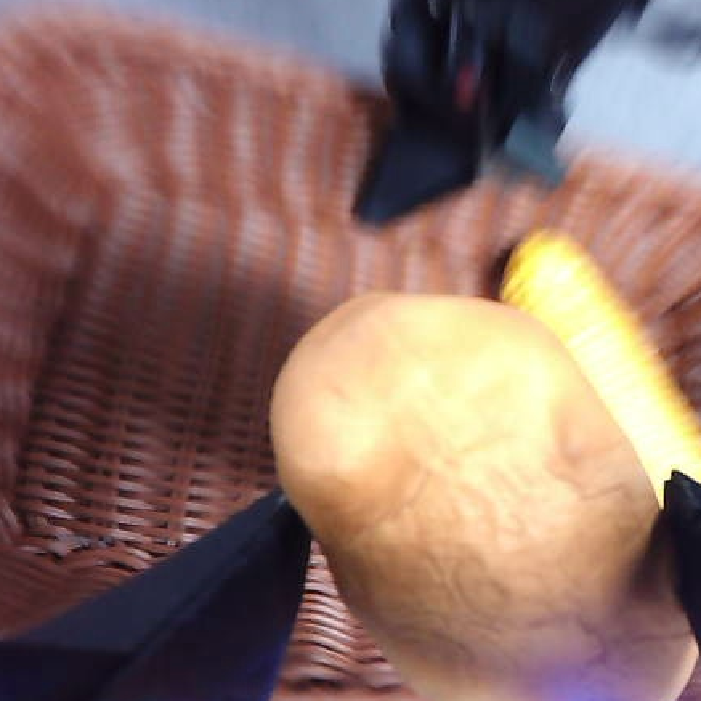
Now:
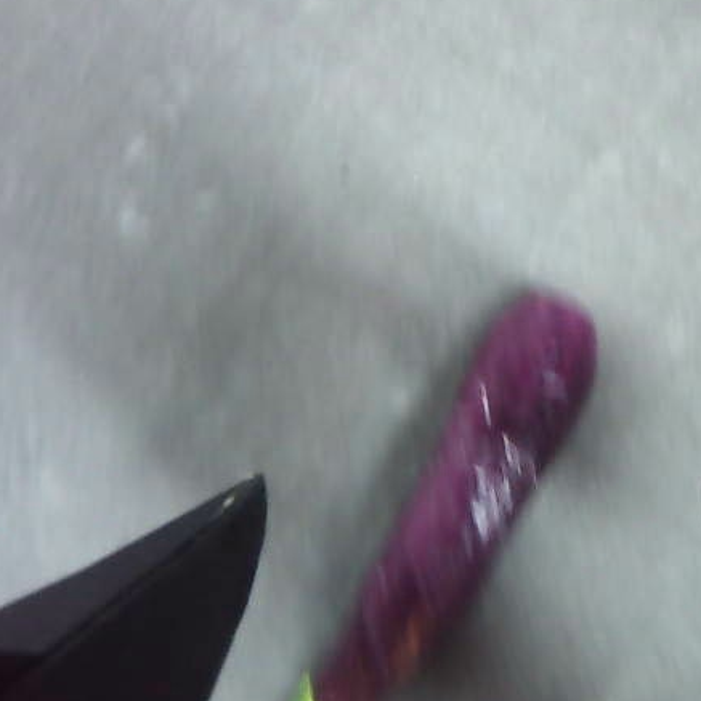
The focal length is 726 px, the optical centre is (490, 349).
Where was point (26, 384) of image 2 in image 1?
out of view
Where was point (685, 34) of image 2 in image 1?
out of view
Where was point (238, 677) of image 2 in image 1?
out of view
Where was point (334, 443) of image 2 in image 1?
out of view
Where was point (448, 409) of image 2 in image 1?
out of view
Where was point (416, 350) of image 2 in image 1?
out of view
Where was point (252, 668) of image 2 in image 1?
out of view
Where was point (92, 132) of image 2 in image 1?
out of view
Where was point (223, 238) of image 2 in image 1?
out of view
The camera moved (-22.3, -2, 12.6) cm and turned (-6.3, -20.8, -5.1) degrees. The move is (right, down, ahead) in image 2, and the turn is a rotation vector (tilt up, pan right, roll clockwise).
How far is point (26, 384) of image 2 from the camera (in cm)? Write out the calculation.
In image 1: out of view, so can't triangulate
Depth by eye ≈ 29.8 cm
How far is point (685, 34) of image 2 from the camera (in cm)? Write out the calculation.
In image 1: out of view, so can't triangulate
Depth by eye ≈ 28.2 cm
